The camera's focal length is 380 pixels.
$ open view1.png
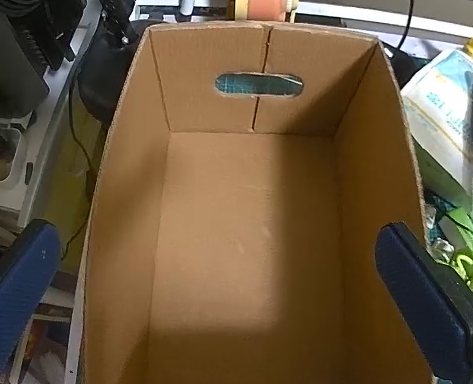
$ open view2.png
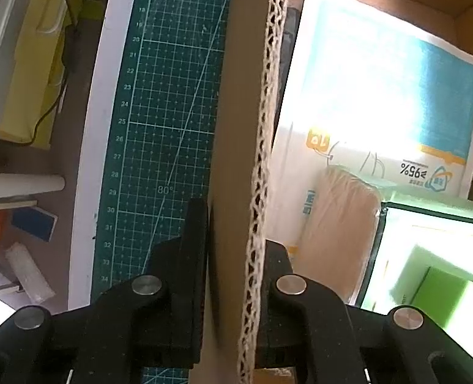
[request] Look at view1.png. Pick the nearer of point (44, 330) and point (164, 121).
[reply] Point (164, 121)
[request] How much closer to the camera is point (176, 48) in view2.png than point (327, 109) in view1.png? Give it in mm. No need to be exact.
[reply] 116 millimetres
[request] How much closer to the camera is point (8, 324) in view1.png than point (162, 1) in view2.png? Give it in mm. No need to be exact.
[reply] 149 millimetres
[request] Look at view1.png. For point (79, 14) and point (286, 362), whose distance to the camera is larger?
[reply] Point (79, 14)
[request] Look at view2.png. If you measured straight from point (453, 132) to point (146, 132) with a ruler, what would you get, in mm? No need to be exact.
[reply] 209 millimetres
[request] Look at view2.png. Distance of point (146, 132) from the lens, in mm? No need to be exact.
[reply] 222 millimetres
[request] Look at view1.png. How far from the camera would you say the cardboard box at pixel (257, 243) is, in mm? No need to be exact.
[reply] 345 millimetres
